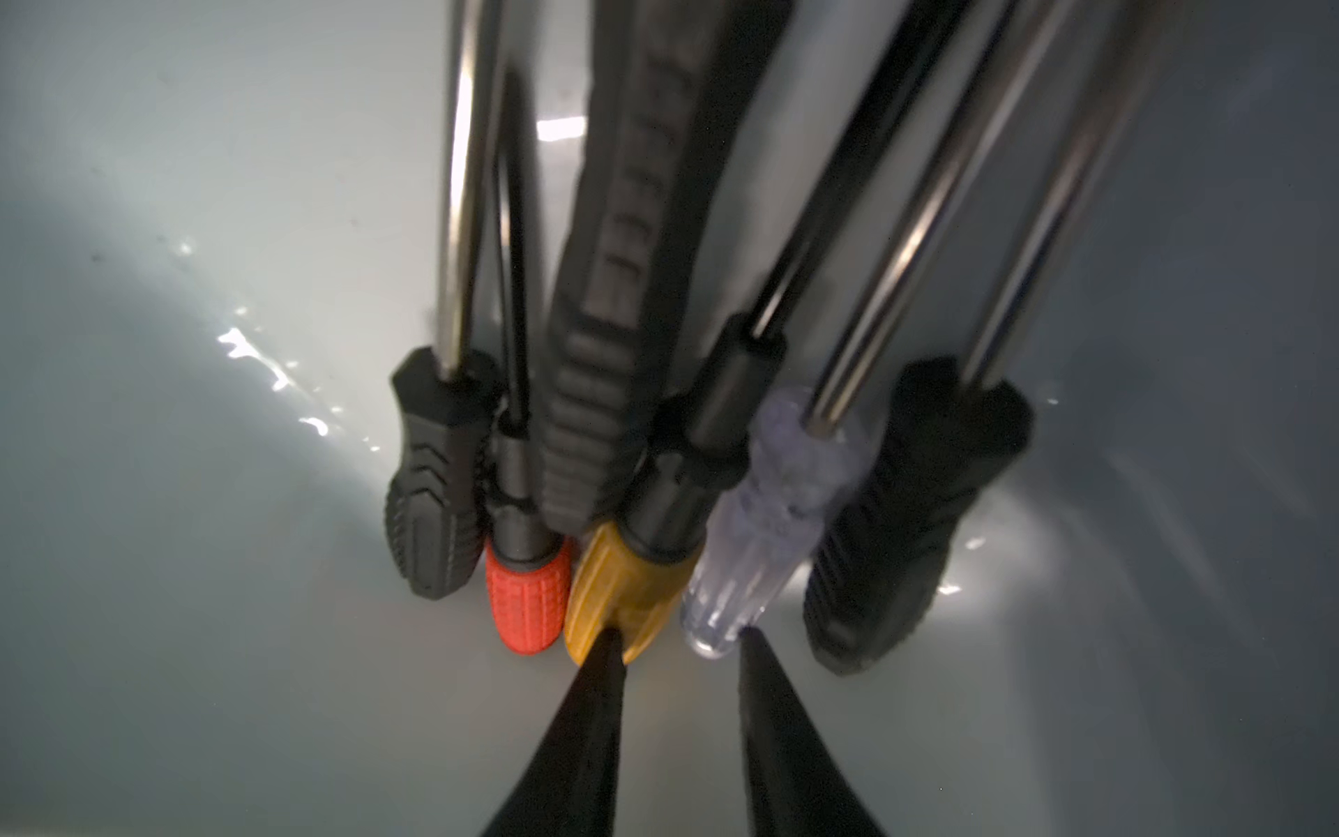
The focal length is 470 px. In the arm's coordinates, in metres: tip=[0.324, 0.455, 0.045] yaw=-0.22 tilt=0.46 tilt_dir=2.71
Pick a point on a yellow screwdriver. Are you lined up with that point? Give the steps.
Yellow screwdriver: pixel (624, 602)
Going straight down, the gripper lands at: (722, 613)
Error right in the picture ~ -0.016 m
Error up in the picture ~ 0.011 m
Picture right, in the arm's axes = (cos(yaw), sin(yaw)) = (cos(-0.22), sin(-0.22)) = (0.976, -0.218)
Picture up, in the arm's axes = (-sin(yaw), cos(yaw)) = (0.218, 0.976)
Move = error right * picture right + error up * picture up = -0.016 * (0.976, -0.218) + 0.011 * (0.218, 0.976) = (-0.013, 0.014) m
Target = tip + move = (0.324, 0.455) + (-0.013, 0.014) = (0.311, 0.469) m
Distance to move = sqrt((-0.013)**2 + 0.014**2) = 0.019 m
Lined up (within 0.02 m)? 0.019 < 0.02, so yes
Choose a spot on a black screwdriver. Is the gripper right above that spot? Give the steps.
Black screwdriver: pixel (435, 499)
Going straight down, the gripper lands at: (722, 613)
Error right in the picture ~ -0.049 m
Error up in the picture ~ 0.032 m
Picture right, in the arm's axes = (cos(yaw), sin(yaw)) = (cos(-0.22), sin(-0.22)) = (0.976, -0.218)
Picture up, in the arm's axes = (-sin(yaw), cos(yaw)) = (0.218, 0.976)
Move = error right * picture right + error up * picture up = -0.049 * (0.976, -0.218) + 0.032 * (0.218, 0.976) = (-0.041, 0.042) m
Target = tip + move = (0.324, 0.455) + (-0.041, 0.042) = (0.283, 0.497) m
Distance to move = sqrt((-0.041)**2 + 0.042**2) = 0.059 m
Lined up (within 0.02 m)? 0.059 >= 0.02, so no
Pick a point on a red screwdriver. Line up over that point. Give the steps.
Red screwdriver: pixel (526, 602)
Going straight down, the gripper lands at: (722, 613)
Error right in the picture ~ -0.042 m
Error up in the picture ~ 0.001 m
Picture right, in the arm's axes = (cos(yaw), sin(yaw)) = (cos(-0.22), sin(-0.22)) = (0.976, -0.218)
Picture up, in the arm's axes = (-sin(yaw), cos(yaw)) = (0.218, 0.976)
Move = error right * picture right + error up * picture up = -0.042 * (0.976, -0.218) + 0.001 * (0.218, 0.976) = (-0.041, 0.010) m
Target = tip + move = (0.324, 0.455) + (-0.041, 0.010) = (0.283, 0.465) m
Distance to move = sqrt((-0.041)**2 + 0.010**2) = 0.042 m
Already lined up (within 0.02 m)? 0.042 >= 0.02, so no
